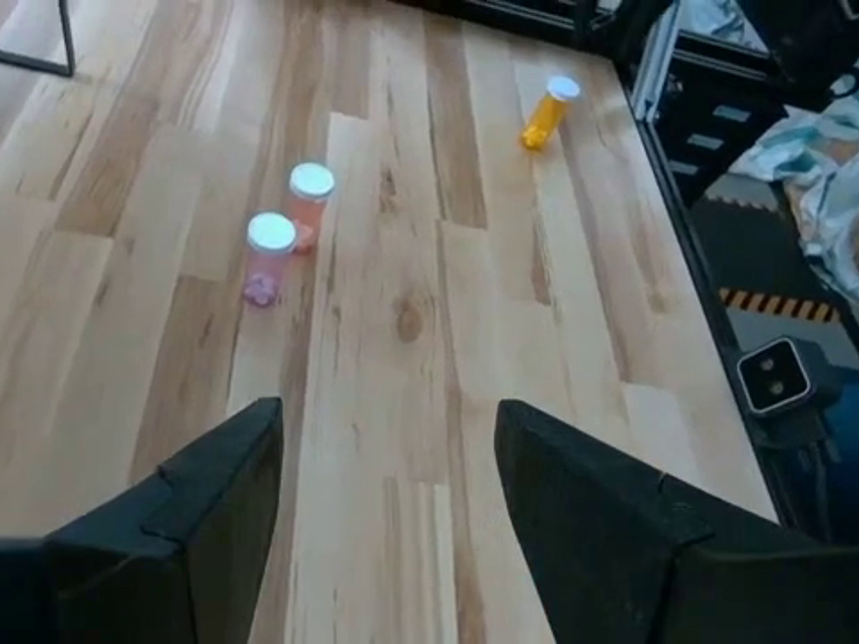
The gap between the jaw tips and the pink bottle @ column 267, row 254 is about 23 centimetres.
